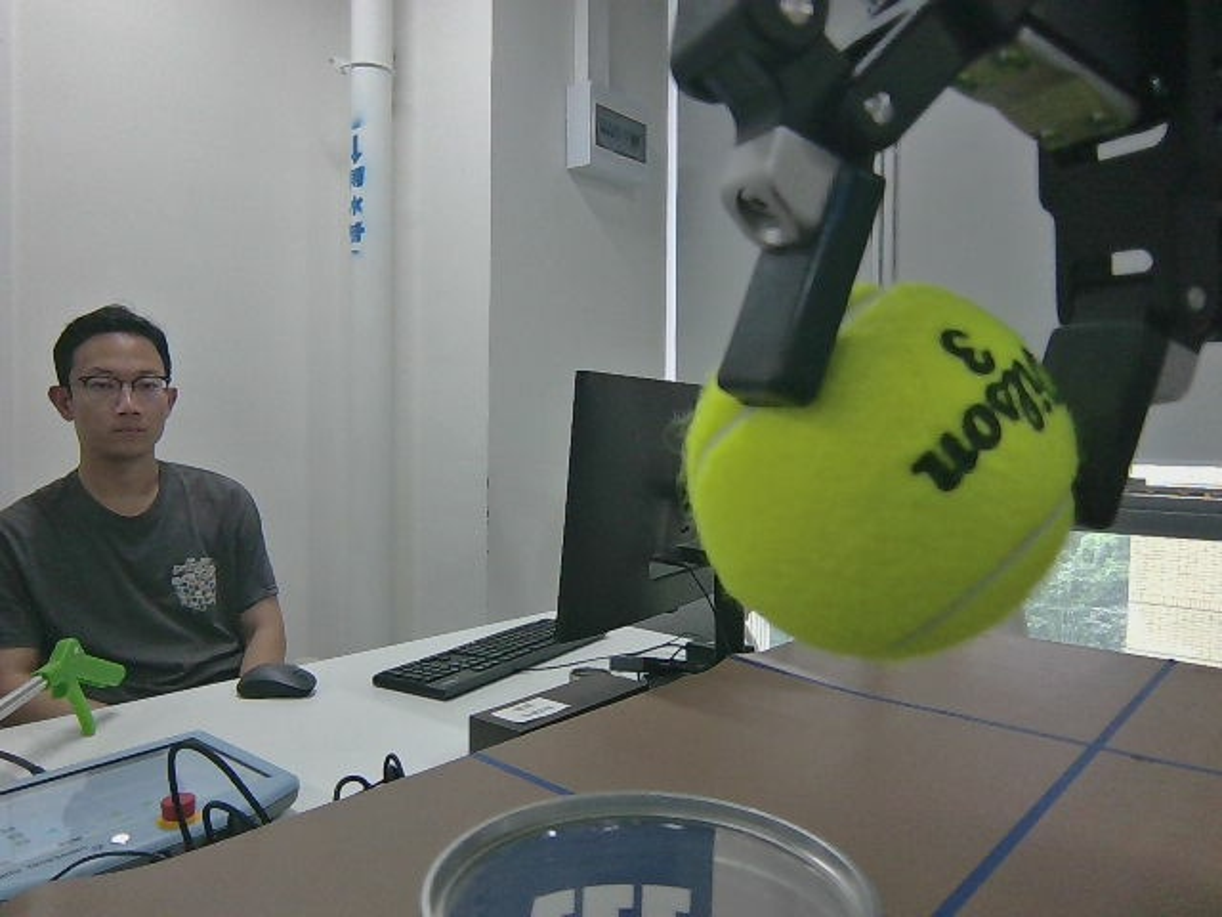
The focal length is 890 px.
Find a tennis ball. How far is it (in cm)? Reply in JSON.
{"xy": [884, 516], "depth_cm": 13.9}
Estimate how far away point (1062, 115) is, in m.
0.168
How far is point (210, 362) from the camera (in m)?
2.425
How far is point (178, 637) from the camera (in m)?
1.582
